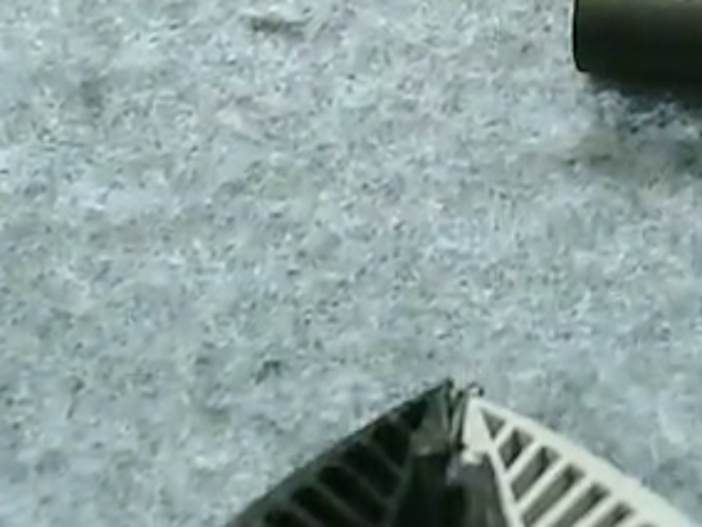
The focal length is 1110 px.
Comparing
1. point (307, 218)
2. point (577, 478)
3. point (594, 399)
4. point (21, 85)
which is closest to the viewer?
point (577, 478)

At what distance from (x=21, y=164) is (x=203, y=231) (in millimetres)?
35

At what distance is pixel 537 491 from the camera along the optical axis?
110mm

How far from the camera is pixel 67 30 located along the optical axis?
0.636 feet

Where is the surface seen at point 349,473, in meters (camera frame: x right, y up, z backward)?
(0.000, -0.021, -0.115)

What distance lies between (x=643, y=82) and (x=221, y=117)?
0.07 metres

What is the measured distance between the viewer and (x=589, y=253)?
0.16 m

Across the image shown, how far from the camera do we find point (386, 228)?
0.17 meters

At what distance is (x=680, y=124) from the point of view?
156mm

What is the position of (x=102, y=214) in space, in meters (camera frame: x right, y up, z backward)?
(-0.038, 0.008, -0.183)

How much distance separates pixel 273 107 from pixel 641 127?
0.06 meters

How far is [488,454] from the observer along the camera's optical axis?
0.388ft

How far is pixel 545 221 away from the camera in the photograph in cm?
15.9

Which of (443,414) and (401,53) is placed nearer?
(443,414)

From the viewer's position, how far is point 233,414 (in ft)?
0.55

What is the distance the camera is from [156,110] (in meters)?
0.18

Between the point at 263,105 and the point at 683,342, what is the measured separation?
0.07 metres

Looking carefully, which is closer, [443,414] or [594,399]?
[443,414]

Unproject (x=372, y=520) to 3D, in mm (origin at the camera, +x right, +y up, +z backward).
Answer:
(2, -25, -110)

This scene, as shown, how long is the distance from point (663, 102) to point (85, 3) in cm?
9.8

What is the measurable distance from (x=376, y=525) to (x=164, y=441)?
0.222ft

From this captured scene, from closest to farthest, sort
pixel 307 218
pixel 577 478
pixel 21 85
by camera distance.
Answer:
pixel 577 478 → pixel 307 218 → pixel 21 85

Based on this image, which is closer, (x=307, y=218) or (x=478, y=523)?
(x=478, y=523)
